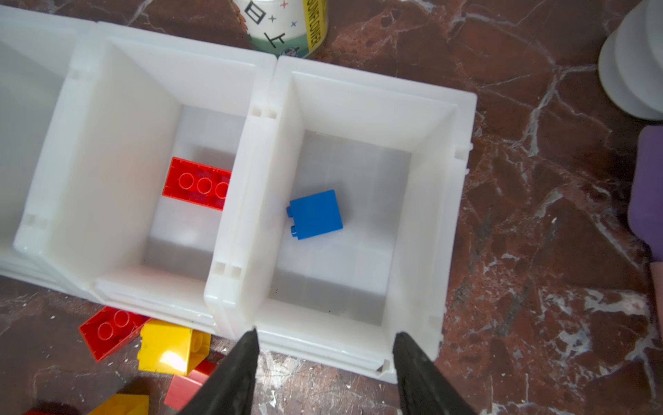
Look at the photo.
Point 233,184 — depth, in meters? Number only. 0.137
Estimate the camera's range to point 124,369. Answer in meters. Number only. 0.208
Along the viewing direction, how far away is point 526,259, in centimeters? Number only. 20.1
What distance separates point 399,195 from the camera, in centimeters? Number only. 20.9
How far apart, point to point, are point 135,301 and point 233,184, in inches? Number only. 4.8
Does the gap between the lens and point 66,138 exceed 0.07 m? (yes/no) yes
